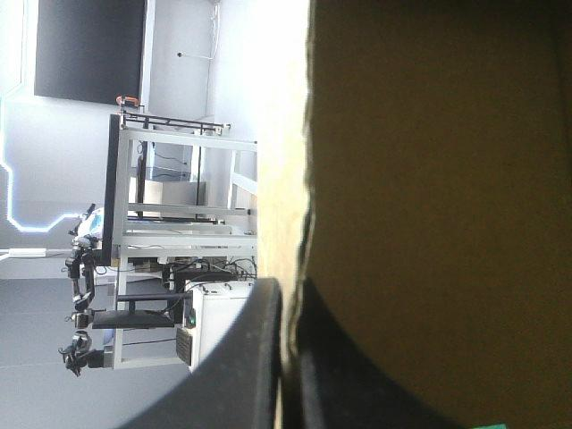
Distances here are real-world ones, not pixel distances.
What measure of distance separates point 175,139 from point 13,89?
249.8 centimetres

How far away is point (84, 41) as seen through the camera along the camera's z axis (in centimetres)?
428.3

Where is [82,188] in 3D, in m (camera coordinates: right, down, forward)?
(-1.978, -0.043, 4.408)

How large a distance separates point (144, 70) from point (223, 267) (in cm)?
240.4

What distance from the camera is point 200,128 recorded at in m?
4.342

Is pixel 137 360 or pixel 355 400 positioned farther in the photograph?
pixel 137 360

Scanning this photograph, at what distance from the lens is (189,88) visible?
15.792ft

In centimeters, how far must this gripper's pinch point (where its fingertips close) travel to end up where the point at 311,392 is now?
5.2

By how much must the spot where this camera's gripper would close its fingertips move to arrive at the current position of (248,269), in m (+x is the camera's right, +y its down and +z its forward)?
(-0.249, 0.535, 3.128)

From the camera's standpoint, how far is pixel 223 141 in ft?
8.971

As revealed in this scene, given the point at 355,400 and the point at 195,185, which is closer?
the point at 355,400

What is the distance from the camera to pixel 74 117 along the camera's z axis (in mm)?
4332

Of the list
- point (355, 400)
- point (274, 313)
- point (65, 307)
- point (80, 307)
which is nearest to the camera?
point (355, 400)

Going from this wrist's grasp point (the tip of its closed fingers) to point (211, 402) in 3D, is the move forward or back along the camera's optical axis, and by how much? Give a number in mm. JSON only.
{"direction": "back", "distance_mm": 56}

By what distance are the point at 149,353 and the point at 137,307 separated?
590 mm

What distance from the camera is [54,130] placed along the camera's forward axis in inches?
168.18

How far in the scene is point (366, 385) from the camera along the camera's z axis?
0.069 m

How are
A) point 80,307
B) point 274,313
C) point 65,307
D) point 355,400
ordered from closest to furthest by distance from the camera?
point 355,400 < point 274,313 < point 80,307 < point 65,307

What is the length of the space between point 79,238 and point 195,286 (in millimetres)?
737

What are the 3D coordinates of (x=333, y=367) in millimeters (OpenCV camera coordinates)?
(9, 30, 75)

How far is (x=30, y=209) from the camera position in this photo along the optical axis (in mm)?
4245

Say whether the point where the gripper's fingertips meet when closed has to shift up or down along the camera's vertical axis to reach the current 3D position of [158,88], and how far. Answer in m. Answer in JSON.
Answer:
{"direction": "up", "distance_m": 1.135}

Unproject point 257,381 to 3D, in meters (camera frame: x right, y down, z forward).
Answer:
(-0.004, 0.030, 0.071)

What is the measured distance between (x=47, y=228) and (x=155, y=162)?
1312mm

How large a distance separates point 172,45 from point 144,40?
0.305 m

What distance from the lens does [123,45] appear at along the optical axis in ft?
14.526

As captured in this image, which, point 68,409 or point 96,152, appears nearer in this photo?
point 68,409
